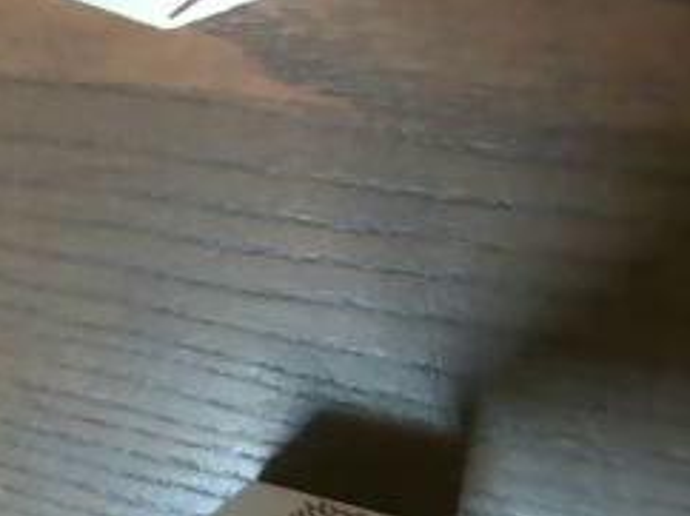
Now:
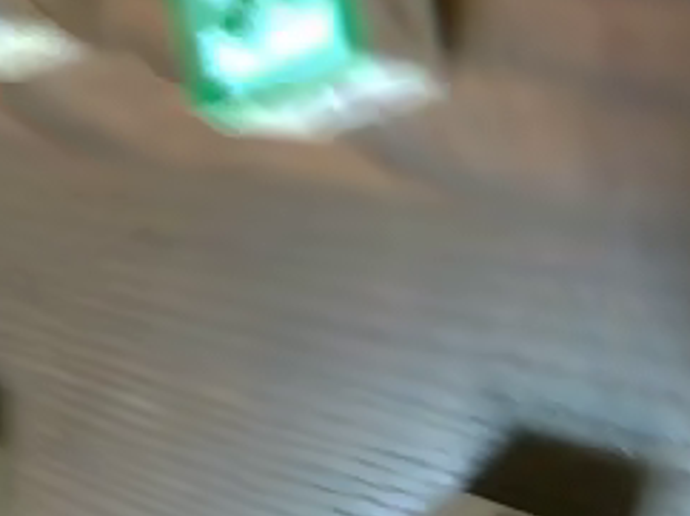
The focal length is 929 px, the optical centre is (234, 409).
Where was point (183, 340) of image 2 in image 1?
[0, 303]
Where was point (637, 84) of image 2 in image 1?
out of view
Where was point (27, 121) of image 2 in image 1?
out of view
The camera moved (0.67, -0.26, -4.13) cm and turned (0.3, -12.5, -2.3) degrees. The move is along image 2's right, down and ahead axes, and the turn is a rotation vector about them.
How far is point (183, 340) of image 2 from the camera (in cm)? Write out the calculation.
Same point in image 1: (0, 303)
Lens distortion: small
Corrected for the turn = (0, 303) rotated by (-0.3, 12.5, 2.3) degrees = (212, 306)
Shift in y = 306 - 340 = -34 px
Pixels from centre = 306 - 409 = -103 px
Depth = (focal length × move down - pixels from centre × move ahead) / shift = (929 × (-0.26) - (-103) × (-4.13)) / (-34) = (-241.54 - 425.39) / (-34) = -666.93 / (-34) = 19.6 cm
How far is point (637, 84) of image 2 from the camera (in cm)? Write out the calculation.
Same point in image 1: out of view, so can't triangulate
Depth ≈ 13.7 cm
